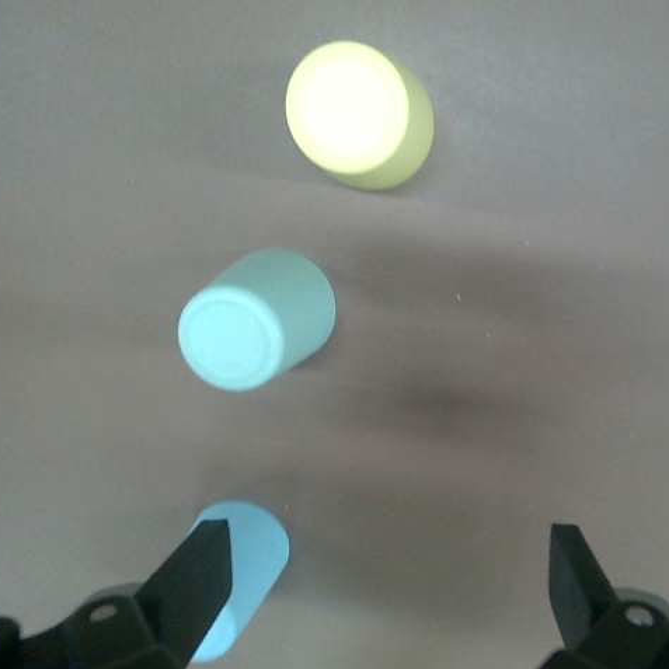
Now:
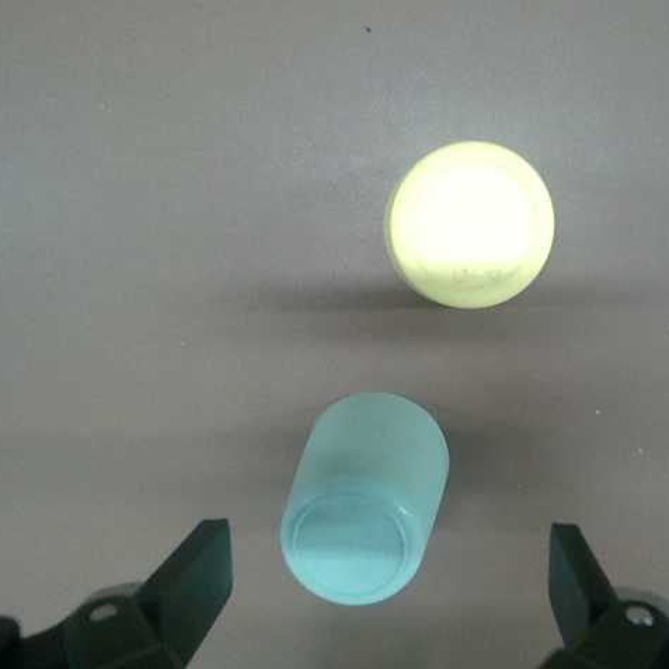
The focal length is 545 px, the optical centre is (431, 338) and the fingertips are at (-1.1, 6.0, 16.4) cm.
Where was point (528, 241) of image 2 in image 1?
[385, 126]
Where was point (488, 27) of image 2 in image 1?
out of view
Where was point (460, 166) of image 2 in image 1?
[338, 58]
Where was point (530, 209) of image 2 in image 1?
[390, 100]
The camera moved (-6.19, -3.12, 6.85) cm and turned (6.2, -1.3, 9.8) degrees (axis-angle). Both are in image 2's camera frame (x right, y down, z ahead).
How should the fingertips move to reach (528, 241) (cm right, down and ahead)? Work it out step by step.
Match in image 1: (385, 126)
Lens distortion: small
Corrected for the turn = (385, 126) rotated by (-6.2, 1.3, -9.8) degrees = (370, 201)
Disparity in x = 370 − 528 = -158 px
Pixels from centre = 370 − 431 = -61 px
Depth = (focal length × move right − pixels from centre × move ahead) / disparity = (545 × (-6.19) − (-61) × 6.85) / (-158) = (-3373.55 − (-417.85)) / (-158) = -2955.7 / (-158) = 18.7 cm
Right of the camera = (x − centre x) × depth / focal length = (528 − 431) × 18.7 / 545 = 3.3 cm
Down from the camera = (y − centre y) × depth / focal length = (241 − 338) × 18.7 / 545 = -3.3 cm
Offset = (right, down, depth) − fingertips = (3.3, -3.3, 18.7) − (-1.1, 6.0, 16.4) = (4.4, -9.3, 2.3) cm
Between the fingers? no
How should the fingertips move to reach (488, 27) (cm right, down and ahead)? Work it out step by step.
Match in image 1: out of view, so can't triangulate
Depth by eye ≈ 24.7 cm
Right of the camera ≈ 2.6 cm
Down from the camera ≈ -14.3 cm
Offset = (right, down, depth) − fingertips = (2.6, -14.3, 24.7) − (-1.1, 6.0, 16.4) = (3.7, -20.3, 8.3) cm
Between the fingers? no
